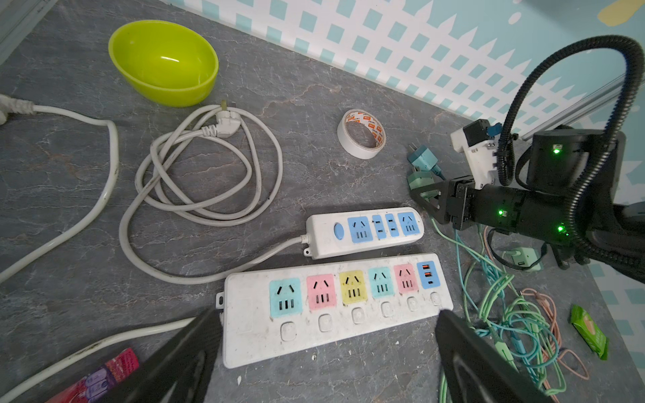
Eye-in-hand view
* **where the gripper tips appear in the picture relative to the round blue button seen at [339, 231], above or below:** Below.
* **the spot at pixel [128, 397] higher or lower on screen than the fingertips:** Lower.
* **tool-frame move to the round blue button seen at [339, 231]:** Right: 18 millimeters, down: 85 millimeters, forward: 182 millimeters.
